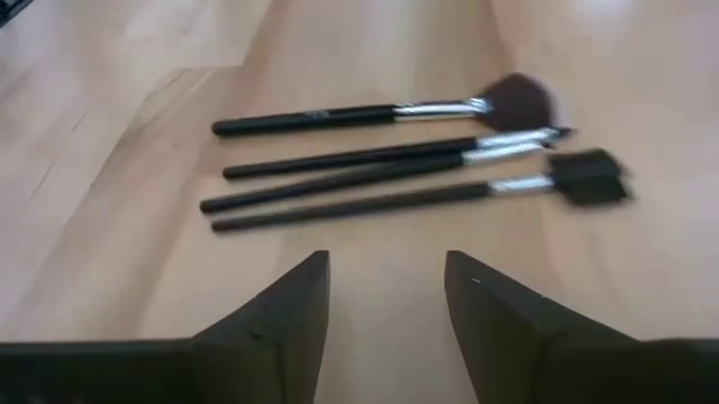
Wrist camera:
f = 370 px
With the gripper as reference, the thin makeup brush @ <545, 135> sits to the right.
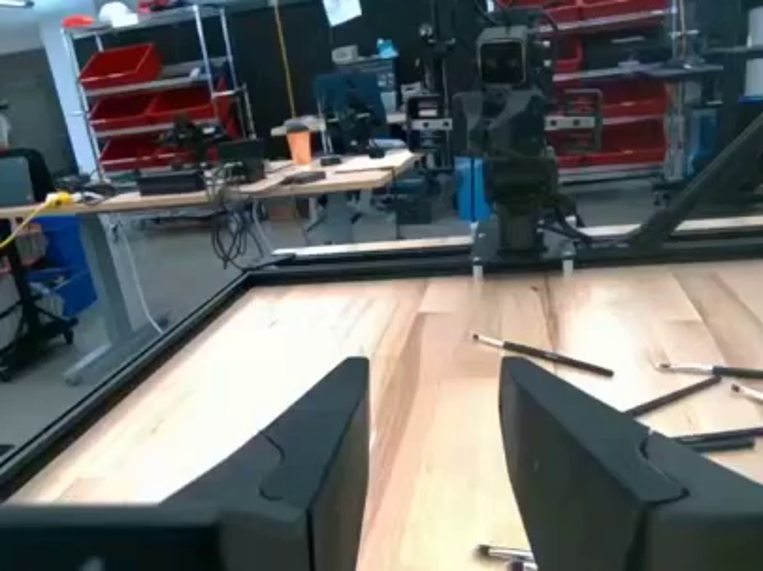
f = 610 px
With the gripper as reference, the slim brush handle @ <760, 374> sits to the right.
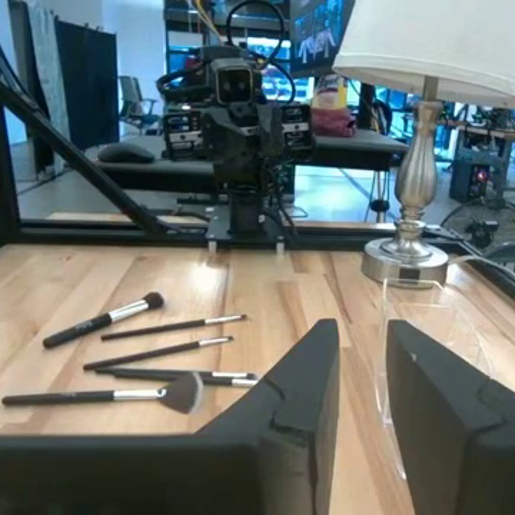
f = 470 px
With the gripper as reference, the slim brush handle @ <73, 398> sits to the left.
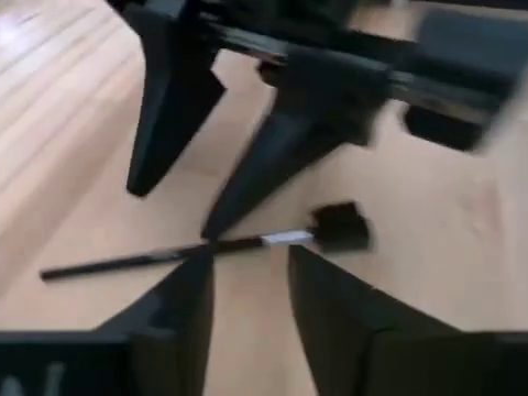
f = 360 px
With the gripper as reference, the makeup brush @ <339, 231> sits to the right.
